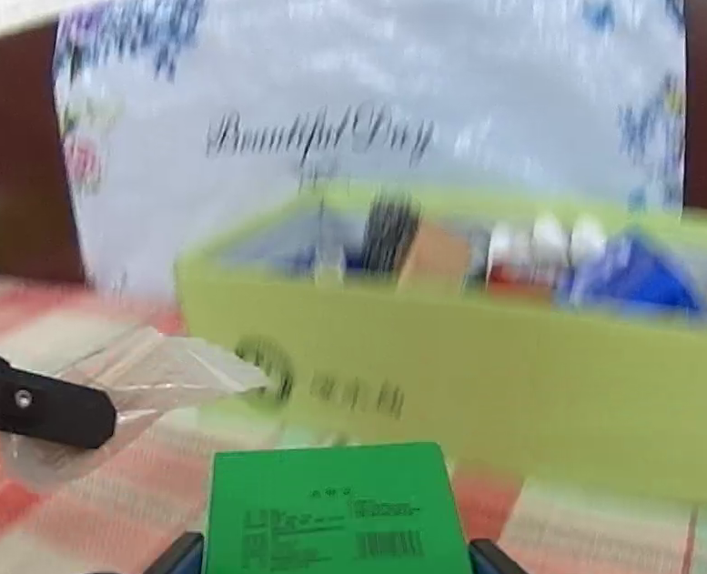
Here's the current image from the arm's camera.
Prompt: Checking: how far is the bag near 187,377 from my camera right now?
Response: around 21.0 centimetres

Prompt: what is distance of the lime box near 515,396 to the camera
Response: around 27.9 centimetres

Prompt: What's the depth to the green carton near 338,568?
Response: around 12.5 centimetres

Prompt: Compute the depth of point 670,100 in camera coordinates.
Response: around 35.9 centimetres

Prompt: quick check: point 245,65 or point 399,432 closer to cam?
Response: point 399,432

Prompt: Could you check which is nearer to the camera, point 396,52 or point 80,402?
Response: point 80,402

Prompt: Compute the depth of point 93,349 in camera coordinates.
Response: around 46.0 centimetres

